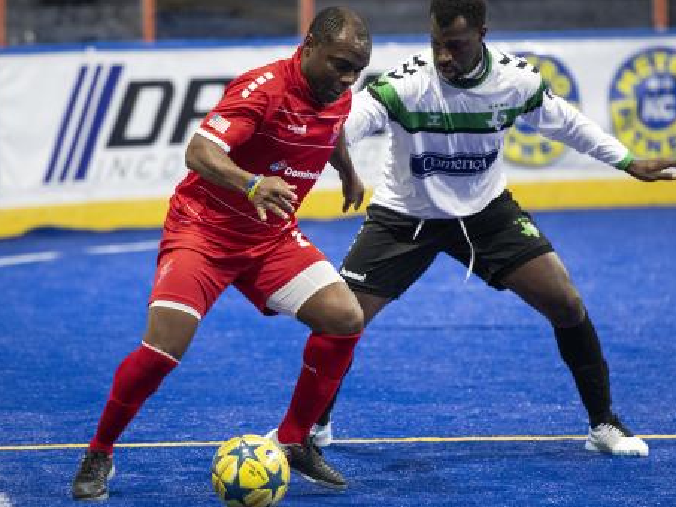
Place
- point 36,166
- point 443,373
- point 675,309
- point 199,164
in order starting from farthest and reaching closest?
point 36,166 → point 675,309 → point 443,373 → point 199,164

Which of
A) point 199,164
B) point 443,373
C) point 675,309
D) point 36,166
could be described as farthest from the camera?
point 36,166

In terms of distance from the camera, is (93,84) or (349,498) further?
(93,84)

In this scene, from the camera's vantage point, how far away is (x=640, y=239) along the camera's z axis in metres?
29.8

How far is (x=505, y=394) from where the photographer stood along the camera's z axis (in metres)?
17.9

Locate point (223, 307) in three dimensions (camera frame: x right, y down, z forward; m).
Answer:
(-0.75, 0.36, 23.90)

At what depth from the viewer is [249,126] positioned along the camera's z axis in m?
13.4

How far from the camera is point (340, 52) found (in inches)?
524

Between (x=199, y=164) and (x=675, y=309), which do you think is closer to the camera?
(x=199, y=164)

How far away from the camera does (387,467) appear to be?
586 inches

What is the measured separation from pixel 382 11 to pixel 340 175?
21481mm

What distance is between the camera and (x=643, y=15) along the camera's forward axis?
36427 mm

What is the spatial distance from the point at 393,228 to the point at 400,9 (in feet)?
69.1

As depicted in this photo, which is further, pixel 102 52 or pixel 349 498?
pixel 102 52

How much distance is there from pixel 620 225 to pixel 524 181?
1.91m

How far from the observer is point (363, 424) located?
1662cm

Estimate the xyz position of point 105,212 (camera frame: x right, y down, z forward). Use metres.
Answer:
(-1.98, -0.35, 30.99)

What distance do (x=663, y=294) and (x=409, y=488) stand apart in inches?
410

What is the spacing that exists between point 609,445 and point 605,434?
55mm

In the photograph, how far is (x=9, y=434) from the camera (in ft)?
52.6

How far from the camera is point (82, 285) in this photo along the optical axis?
83.5 ft

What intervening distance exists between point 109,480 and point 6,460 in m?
0.88

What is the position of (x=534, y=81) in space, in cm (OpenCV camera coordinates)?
(83, -73, 1540)
